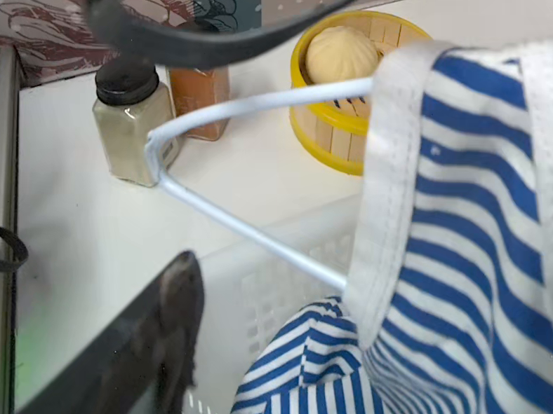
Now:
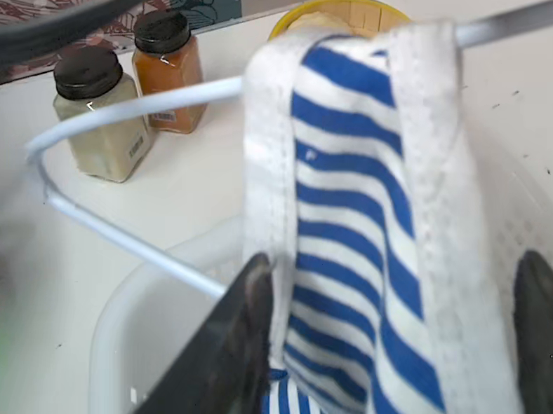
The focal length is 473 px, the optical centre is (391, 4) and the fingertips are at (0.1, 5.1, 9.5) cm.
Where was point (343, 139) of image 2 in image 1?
[468, 136]
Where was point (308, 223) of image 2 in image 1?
[422, 211]
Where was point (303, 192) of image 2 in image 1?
[422, 184]
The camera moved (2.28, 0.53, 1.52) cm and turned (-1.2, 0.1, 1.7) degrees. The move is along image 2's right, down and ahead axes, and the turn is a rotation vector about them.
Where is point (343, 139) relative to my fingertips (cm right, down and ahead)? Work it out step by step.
In image 1: (468, 136)
Lens distortion: small
With the camera's turn undone = (468, 136) rotated by (1.2, -0.1, -1.7) degrees = (470, 123)
Shift in x = 470 − 343 = 127 px
Pixels from centre = 470 − 391 = 79 px
Depth = (focal length × move right − pixels from centre × move ahead) ÷ shift = (473 × 2.28 − 79 × 1.52) ÷ 127 = (1078.44 − 120.08) ÷ 127 = 958.36 ÷ 127 = 7.5 cm
Right of the camera ≈ -0.8 cm
Down from the camera ≈ 2.0 cm
From the fingertips = (right, down, depth) − fingertips = (-0.8, 2.0, 7.5) − (0.1, 5.1, 9.5) = (-0.9, -3.1, -2.0) cm
Between the fingers? no
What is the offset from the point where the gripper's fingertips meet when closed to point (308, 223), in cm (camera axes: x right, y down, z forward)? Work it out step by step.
In image 1: (422, 211)
Lens distortion: small
With the camera's turn undone = (422, 211) rotated by (1.2, -0.1, -1.7) degrees = (427, 198)
Shift in x = 427 − 308 = 119 px
Pixels from centre = 427 − 391 = 36 px
Depth = (focal length × move right − pixels from centre × move ahead) ÷ shift = (473 × 2.28 − 36 × 1.52) ÷ 119 = (1078.44 − 54.72) ÷ 119 = 1023.72 ÷ 119 = 8.6 cm
Right of the camera ≈ -1.5 cm
Down from the camera ≈ 3.7 cm
From the fingertips = (right, down, depth) − fingertips = (-1.5, 3.7, 8.6) − (0.1, 5.1, 9.5) = (-1.6, -1.4, -0.9) cm
Between the fingers? maybe
